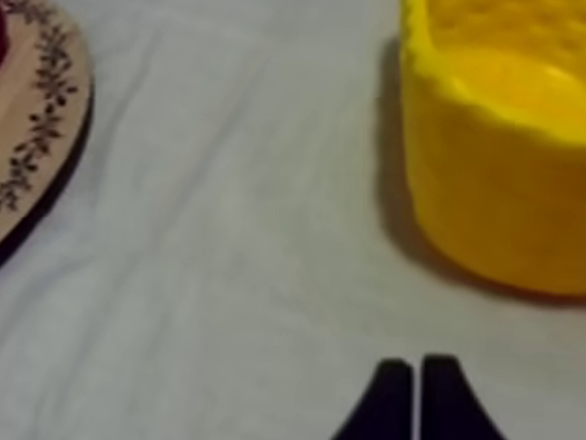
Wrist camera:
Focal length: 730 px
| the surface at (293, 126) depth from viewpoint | 15.0 inches. |
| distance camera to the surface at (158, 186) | 13.6 inches. |
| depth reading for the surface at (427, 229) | 12.5 inches. |
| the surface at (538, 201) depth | 10.4 inches. |
